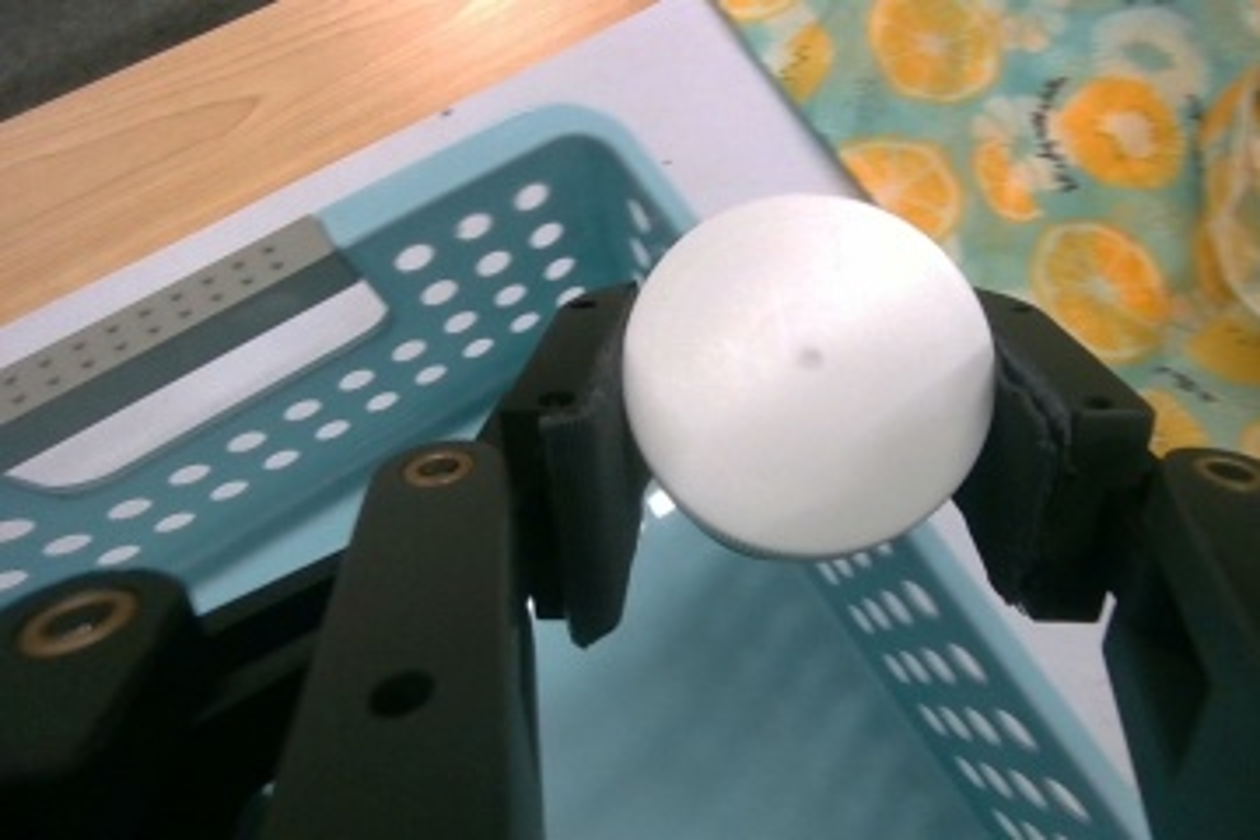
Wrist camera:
1. To pick up the white ball, how wide is it across in inches? Round it.
2
2. I'd like the distance from the camera to the white ball. Use inches. Round it.
4
